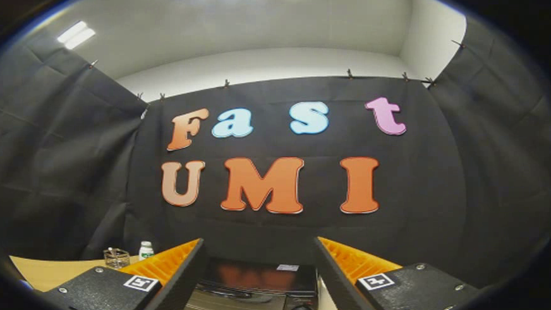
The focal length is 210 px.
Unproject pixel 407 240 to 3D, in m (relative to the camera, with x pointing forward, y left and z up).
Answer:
(0.725, -0.614, -0.425)

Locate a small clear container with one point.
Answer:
(116, 258)

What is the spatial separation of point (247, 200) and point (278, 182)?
0.174 meters

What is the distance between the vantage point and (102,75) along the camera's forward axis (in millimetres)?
846

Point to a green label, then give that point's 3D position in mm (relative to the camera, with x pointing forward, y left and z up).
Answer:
(146, 249), at (532, 439, -364)

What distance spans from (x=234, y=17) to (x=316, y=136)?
1.620 meters

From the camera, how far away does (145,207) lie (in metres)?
0.994

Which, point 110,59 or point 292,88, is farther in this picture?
point 110,59

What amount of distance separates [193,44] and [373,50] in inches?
77.88

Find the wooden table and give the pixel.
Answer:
[54, 272]

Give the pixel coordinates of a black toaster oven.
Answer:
(256, 297)

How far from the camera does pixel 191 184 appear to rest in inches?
39.30

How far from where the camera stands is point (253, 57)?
6.101ft

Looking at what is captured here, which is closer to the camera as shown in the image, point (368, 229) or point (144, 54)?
point (368, 229)

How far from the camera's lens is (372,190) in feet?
2.751

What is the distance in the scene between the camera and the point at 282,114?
3.423 feet

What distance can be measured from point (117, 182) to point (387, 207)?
1.469 meters

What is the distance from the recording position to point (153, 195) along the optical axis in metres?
1.020

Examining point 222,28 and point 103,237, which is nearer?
point 103,237

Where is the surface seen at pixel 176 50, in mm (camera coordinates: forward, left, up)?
(1820, 1055, 1353)

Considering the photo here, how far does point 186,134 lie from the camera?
1.115m
